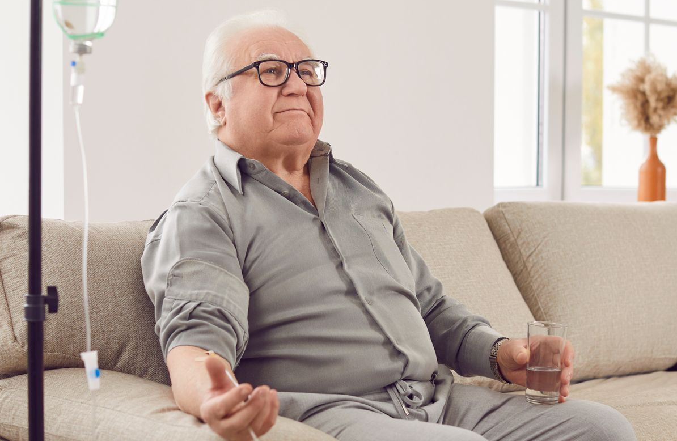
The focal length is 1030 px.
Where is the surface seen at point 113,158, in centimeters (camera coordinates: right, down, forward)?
(-50, -14, 231)

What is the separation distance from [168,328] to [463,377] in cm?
74

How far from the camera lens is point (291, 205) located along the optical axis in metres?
1.79

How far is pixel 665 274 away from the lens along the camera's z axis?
2.71 m

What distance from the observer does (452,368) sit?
78.7 inches

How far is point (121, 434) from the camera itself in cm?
148

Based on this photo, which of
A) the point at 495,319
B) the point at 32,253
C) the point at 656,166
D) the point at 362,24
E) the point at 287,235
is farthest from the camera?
the point at 656,166

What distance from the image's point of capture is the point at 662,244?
2770 mm

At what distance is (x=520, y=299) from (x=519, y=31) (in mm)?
1620

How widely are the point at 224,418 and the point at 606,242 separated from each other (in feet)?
5.16

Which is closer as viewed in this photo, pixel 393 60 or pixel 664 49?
pixel 393 60

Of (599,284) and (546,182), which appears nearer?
(599,284)

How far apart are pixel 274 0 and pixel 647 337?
1.26 m

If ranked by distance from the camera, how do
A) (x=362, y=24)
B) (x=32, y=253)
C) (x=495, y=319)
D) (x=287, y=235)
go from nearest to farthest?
(x=32, y=253) → (x=287, y=235) → (x=495, y=319) → (x=362, y=24)

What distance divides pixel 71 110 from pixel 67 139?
0.07 m

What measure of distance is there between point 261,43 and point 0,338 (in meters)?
0.67

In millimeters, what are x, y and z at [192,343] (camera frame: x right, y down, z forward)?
(-209, 176, 1483)

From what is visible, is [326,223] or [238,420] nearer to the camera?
[238,420]

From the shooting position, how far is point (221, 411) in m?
1.31

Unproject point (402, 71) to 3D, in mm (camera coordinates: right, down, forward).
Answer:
(177, -410, 2830)

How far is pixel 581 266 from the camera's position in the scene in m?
2.55

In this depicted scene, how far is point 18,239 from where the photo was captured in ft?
5.76

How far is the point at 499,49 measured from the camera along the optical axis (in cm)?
374
